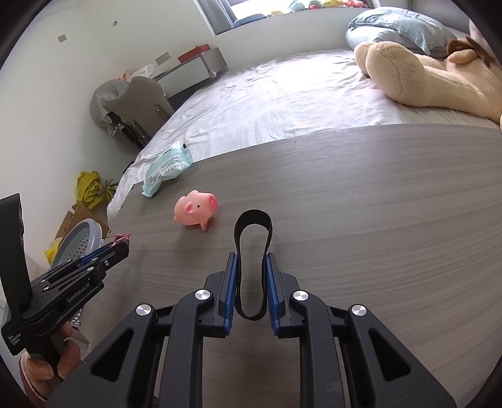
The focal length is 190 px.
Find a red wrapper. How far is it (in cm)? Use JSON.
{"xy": [121, 240], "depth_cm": 17.6}
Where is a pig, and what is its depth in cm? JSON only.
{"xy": [196, 209], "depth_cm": 17.7}
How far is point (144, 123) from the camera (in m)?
1.164
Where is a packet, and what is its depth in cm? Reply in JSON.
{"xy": [166, 168], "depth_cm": 26.3}
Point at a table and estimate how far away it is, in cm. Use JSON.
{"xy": [376, 204], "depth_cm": 13.9}
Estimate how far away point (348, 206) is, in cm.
15.0
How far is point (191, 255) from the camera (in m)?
0.181
